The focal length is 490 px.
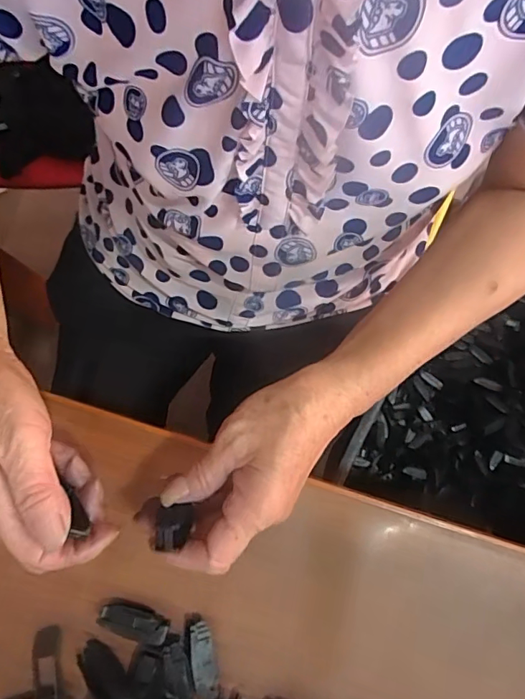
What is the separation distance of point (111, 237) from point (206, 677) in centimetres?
36.3

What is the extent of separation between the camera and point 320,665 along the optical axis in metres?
0.351

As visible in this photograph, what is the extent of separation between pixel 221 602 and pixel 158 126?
321mm

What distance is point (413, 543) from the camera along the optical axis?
36.2cm

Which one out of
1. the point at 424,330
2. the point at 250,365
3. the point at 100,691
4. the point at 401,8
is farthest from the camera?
the point at 250,365

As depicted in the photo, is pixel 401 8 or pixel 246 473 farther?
pixel 246 473

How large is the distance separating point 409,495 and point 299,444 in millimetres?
699

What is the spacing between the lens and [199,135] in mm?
281

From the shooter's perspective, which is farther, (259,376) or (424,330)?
(259,376)

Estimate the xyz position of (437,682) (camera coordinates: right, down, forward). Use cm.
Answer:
(12.3, 23.5, 34.7)

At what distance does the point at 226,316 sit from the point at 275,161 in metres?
0.183

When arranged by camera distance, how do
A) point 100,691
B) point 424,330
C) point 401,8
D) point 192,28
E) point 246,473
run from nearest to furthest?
point 401,8
point 192,28
point 246,473
point 424,330
point 100,691

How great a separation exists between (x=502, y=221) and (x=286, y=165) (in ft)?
0.471

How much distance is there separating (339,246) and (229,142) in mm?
116

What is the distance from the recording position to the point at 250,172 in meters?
0.298

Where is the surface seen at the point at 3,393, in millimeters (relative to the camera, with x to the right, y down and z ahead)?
(-131, 23, 253)

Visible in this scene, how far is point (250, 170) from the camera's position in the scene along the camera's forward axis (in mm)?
298

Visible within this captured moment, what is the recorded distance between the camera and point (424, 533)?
14.22 inches

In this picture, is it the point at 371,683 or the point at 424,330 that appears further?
the point at 371,683

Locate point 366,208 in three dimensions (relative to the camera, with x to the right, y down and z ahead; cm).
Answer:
(7.0, -9.4, 32.8)

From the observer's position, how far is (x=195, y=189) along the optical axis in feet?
1.039

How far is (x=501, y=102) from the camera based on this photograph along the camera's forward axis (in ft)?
0.869

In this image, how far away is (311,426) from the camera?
0.277 m
